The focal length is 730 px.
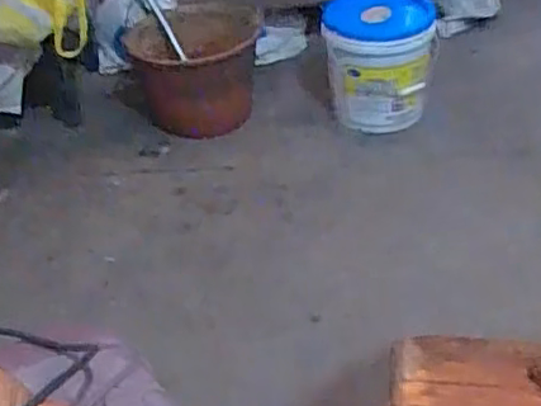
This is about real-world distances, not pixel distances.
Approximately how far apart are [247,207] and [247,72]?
1.135ft

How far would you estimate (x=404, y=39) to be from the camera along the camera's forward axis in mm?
1726

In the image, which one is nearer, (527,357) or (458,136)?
(527,357)

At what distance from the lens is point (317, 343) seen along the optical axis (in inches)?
50.56

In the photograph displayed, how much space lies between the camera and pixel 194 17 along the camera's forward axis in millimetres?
1898

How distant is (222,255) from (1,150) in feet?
2.147

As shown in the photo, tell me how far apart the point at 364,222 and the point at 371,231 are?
0.031 metres

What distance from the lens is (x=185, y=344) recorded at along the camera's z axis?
136.2 centimetres

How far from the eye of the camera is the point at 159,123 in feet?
6.189

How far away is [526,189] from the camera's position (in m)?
1.532

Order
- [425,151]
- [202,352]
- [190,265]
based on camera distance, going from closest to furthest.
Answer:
[202,352] < [190,265] < [425,151]

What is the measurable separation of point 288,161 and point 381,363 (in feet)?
2.109

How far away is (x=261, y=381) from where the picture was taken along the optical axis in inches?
49.62

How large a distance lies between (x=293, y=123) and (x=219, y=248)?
0.406m

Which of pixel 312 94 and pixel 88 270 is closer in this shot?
pixel 88 270

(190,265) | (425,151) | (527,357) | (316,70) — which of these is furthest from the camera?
(316,70)

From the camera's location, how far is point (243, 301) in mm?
1407

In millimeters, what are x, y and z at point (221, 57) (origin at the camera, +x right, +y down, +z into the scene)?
(-118, -345, 1750)

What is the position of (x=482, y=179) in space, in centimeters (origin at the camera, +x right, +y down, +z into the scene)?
(46.6, -5.1, 162.0)

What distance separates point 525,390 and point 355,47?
127.2 cm

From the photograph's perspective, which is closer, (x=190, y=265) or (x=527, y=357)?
(x=527, y=357)

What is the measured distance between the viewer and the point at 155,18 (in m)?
1.958

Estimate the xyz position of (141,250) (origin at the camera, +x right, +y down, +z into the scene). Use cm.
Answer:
(-28.2, 10.4, 159.4)
